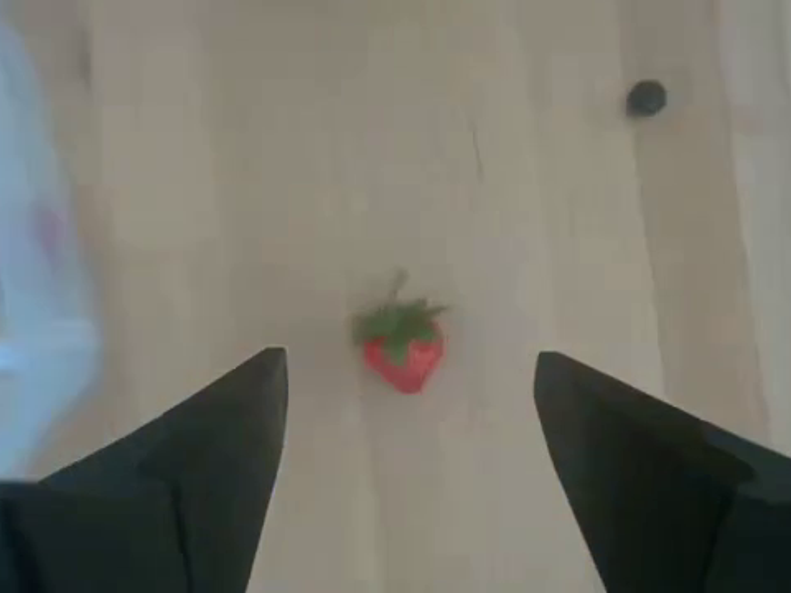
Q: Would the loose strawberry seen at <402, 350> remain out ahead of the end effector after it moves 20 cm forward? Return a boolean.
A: false
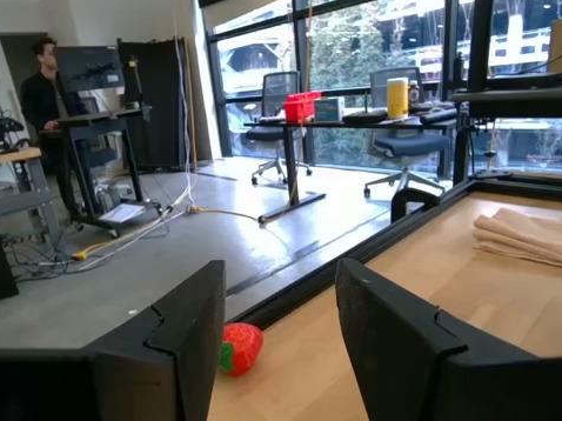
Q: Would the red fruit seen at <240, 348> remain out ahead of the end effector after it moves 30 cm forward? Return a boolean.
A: false
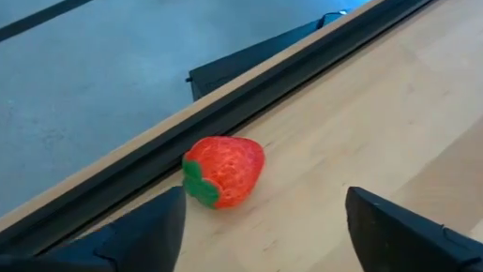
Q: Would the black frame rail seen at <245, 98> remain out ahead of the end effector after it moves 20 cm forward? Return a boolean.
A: false
